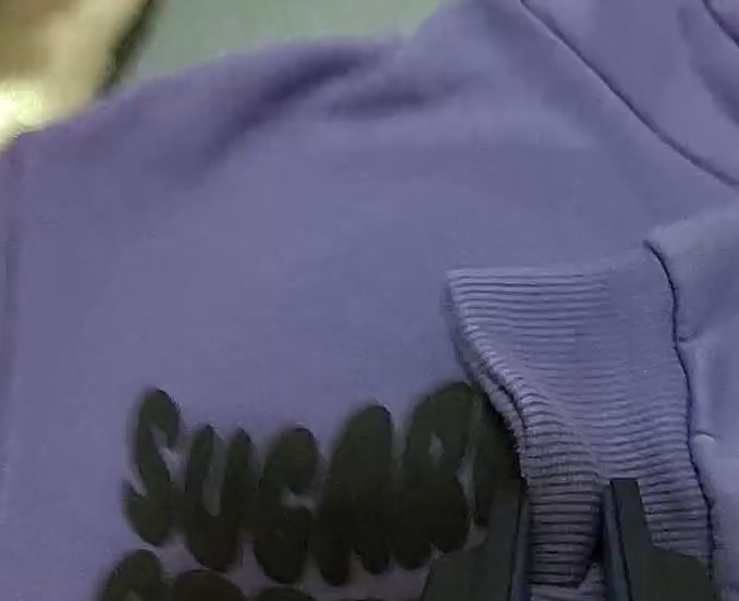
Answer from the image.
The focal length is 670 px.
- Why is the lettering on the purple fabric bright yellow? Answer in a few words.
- It isn't yellow; the lettering is black.
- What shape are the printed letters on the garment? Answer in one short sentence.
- The letters are puffy and rounded, like bubble writing.
- Estimate depth: the spot seen at (569, 400).
- 125 millimetres
- Give the 3D distance separating the spot seen at (362, 247) and the spot seen at (569, 400).
- 60 millimetres
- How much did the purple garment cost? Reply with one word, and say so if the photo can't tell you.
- Unknown
- From the viewpoint of this shot, is pixel (458, 544) under 300 millimetres away? Write 1 for yes and 0 for no.
- 1
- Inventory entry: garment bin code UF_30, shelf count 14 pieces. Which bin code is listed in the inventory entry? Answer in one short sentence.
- The listed garment bin code is UF_30.
- Tell which is farther away: the spot seen at (362, 247) or pixel (700, 463).
- The spot seen at (362, 247)
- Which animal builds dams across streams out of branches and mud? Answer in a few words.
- The beaver.
